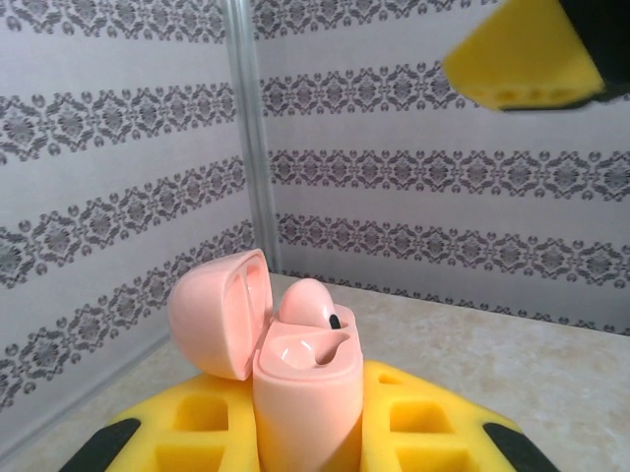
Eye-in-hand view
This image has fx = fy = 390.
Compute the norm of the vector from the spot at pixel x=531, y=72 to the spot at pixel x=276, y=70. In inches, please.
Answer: 24.2 inches.
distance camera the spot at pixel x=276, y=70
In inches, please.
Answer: 27.7 inches.
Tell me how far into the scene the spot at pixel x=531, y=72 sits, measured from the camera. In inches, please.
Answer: 6.2 inches.
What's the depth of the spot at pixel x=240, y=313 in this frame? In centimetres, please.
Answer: 7.4 centimetres.
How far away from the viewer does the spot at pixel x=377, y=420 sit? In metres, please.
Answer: 0.062 metres.
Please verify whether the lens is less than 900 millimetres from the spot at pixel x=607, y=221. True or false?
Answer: True.
